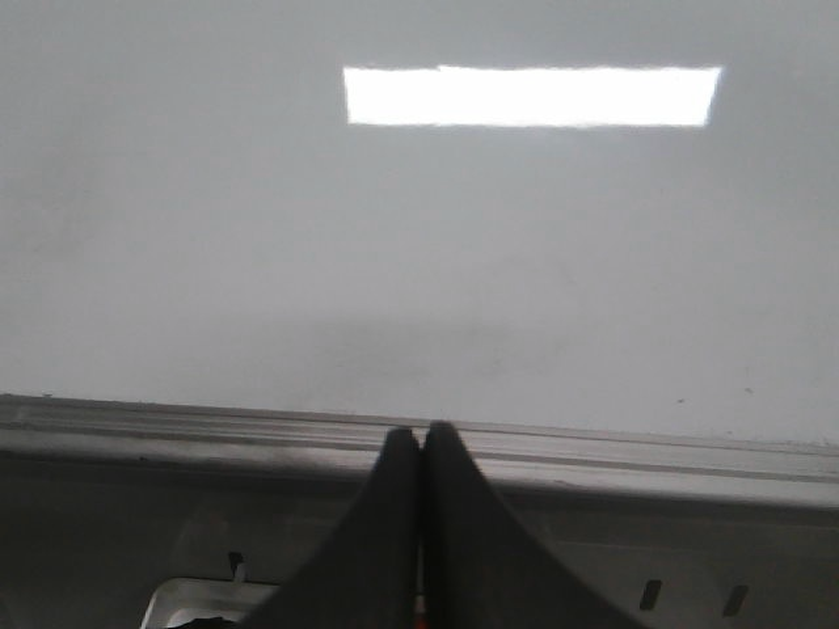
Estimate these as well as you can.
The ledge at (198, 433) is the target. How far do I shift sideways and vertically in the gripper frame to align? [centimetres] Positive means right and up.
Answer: -7.3, -4.3
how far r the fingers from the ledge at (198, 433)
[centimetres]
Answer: 11.9
